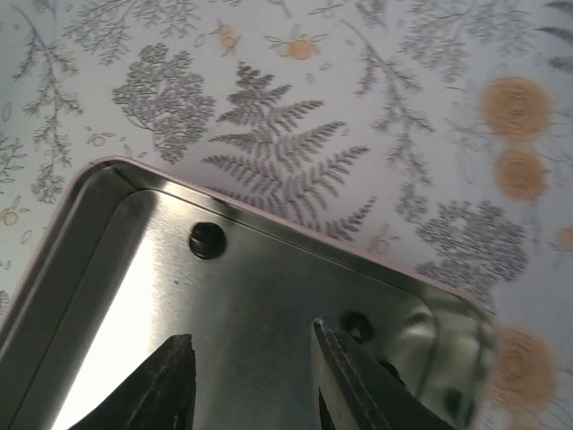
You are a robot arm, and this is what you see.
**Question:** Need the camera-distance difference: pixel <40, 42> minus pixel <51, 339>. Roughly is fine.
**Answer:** That's about 0.04 m.

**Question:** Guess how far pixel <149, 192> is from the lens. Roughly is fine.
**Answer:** 0.20 m, roughly.

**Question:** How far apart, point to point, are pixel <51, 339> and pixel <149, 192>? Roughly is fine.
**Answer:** Just about 0.09 m.

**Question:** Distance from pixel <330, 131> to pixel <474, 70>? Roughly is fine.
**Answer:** 0.10 m or so.

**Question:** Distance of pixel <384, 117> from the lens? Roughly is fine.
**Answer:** 0.23 m, roughly.

